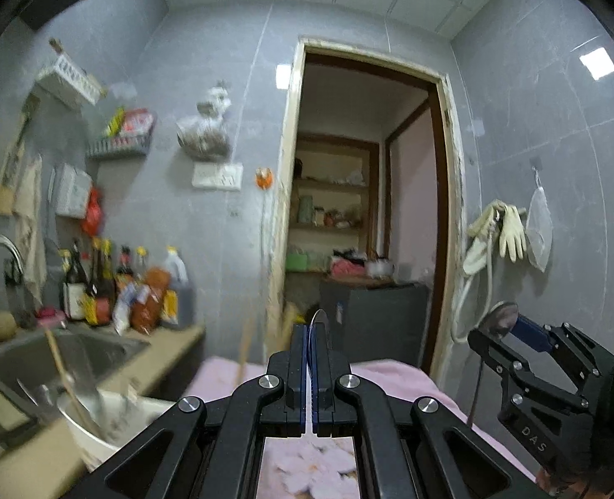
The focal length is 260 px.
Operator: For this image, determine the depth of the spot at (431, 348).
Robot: It's roughly 38.1 inches from the lens.
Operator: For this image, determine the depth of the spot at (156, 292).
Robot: It's roughly 25.6 inches from the lens.
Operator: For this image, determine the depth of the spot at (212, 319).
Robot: It's roughly 30.9 inches from the lens.
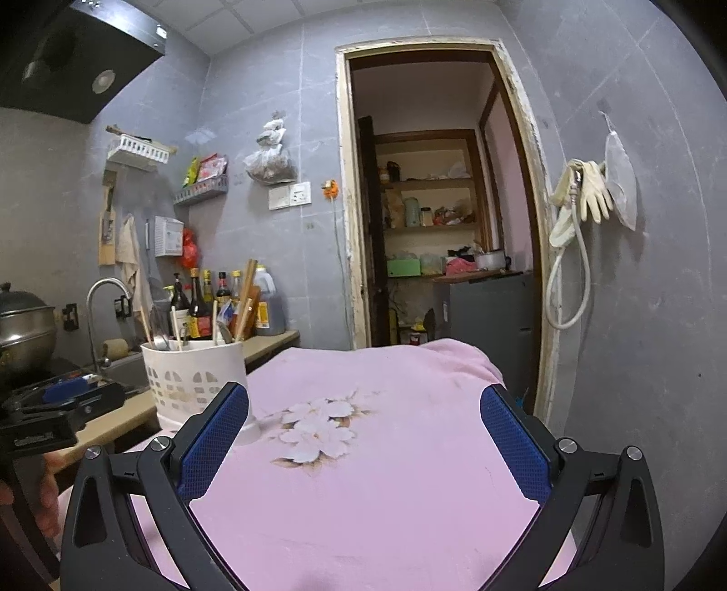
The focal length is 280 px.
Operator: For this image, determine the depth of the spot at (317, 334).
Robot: It's roughly 39.7 inches from the lens.
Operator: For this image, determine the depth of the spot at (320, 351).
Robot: It's roughly 26.5 inches from the lens.
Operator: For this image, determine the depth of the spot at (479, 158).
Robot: It's roughly 74.1 inches from the lens.
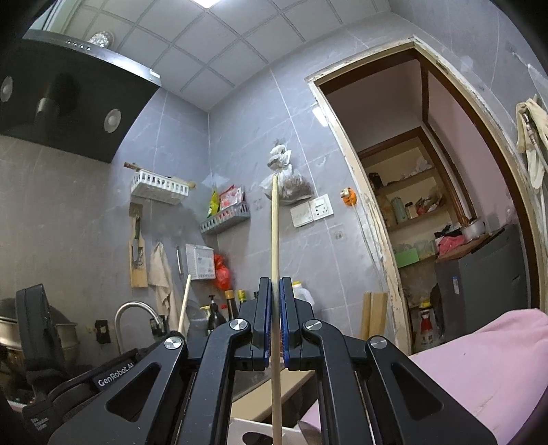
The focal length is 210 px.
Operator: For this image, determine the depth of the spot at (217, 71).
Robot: It's roughly 42.2 inches from the lens.
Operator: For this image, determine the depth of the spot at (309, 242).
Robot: It's roughly 31.8 inches from the lens.
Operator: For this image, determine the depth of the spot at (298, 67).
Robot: It's roughly 38.3 inches from the lens.
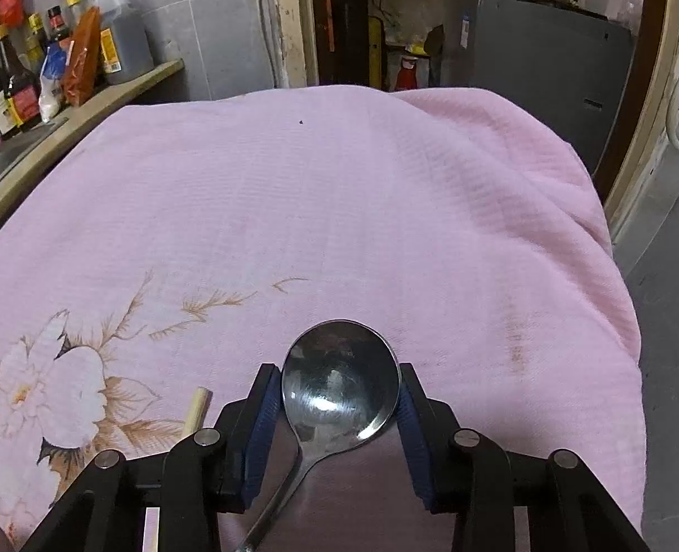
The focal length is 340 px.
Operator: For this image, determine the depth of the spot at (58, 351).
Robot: It's roughly 5.0 inches from the lens.
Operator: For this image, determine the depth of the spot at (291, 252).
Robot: It's roughly 6.3 inches from the lens.
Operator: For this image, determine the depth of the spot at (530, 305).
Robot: It's roughly 5.0 inches from the lens.
